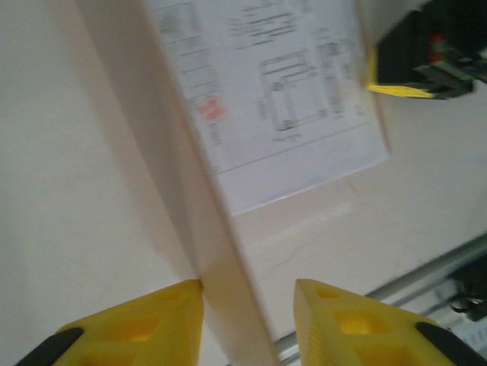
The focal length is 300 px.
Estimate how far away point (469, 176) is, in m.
0.333
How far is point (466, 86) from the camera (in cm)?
21.8
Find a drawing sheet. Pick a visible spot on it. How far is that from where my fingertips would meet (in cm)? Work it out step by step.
Where the fingertips would meet: pixel (248, 294), depth ≈ 9.4 cm
Drawing sheet: pixel (271, 70), depth ≈ 27.3 cm
Ahead = object depth − fingertip depth = 27.3 − 9.4 = 17.9 cm
Right of the fingertips ≈ 2.3 cm
Down from the fingertips ≈ -13.7 cm
Straight-line distance = √(ahead² + right² + down²) = √(17.9² + 2.3² + (-13.7)²) = 22.7 cm
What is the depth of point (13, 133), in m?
0.241
